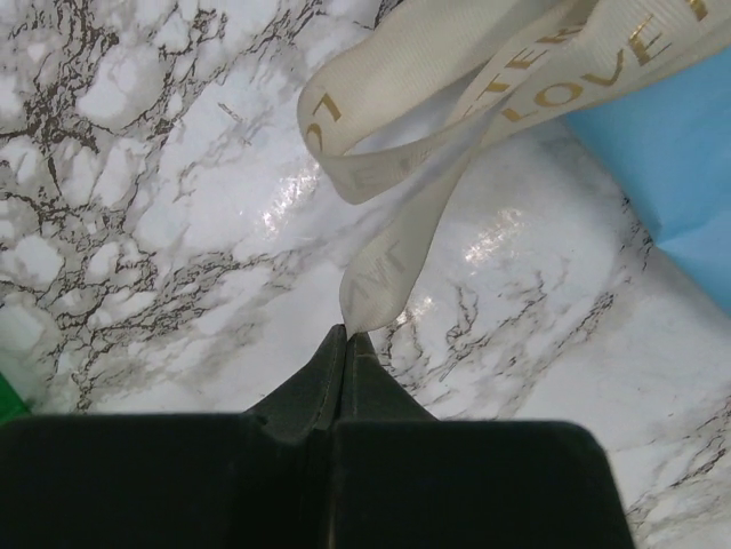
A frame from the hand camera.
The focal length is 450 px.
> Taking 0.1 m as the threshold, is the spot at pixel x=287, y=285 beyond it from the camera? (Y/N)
Y.
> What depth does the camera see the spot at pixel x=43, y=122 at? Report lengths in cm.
Seen from the camera, the spot at pixel x=43, y=122 lies at a depth of 17.6 cm.
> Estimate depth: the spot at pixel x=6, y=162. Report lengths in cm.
The distance from the camera to the spot at pixel x=6, y=162 is 18.4 cm.
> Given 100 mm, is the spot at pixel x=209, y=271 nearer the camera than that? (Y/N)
N.
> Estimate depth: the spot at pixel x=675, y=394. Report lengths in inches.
In this image, the depth of the spot at pixel x=675, y=394 is roughly 7.7 in.
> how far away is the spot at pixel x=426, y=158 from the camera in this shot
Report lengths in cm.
The distance from the camera to the spot at pixel x=426, y=158 is 16.1 cm.
